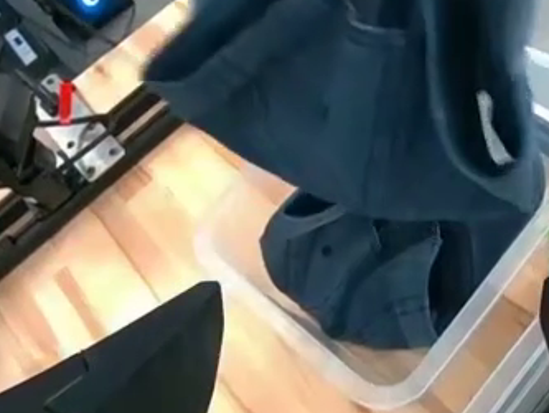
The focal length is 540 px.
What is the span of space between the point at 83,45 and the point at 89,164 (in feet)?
5.363

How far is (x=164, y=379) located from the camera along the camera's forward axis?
0.080m

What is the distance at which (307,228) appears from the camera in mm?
379

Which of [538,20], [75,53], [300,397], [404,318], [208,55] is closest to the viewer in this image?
[208,55]

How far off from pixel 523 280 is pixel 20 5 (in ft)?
5.180

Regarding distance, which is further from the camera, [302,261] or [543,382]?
[302,261]

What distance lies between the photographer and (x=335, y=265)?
16.02 inches

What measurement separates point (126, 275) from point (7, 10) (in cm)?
160.9

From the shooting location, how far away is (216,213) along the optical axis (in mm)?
559

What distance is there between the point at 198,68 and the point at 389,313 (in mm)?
239

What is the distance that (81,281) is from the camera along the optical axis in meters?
0.575

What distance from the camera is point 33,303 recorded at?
0.582 metres

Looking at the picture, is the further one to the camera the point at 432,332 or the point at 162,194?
the point at 162,194

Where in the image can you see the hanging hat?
(363, 71)

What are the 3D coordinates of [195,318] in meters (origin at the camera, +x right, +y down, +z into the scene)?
(-0.013, 0.018, 0.091)

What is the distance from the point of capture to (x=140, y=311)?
0.533 meters

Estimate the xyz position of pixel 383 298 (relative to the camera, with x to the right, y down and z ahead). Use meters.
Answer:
(0.084, 0.071, 0.407)

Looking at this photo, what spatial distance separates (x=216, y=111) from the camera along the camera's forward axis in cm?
28.6
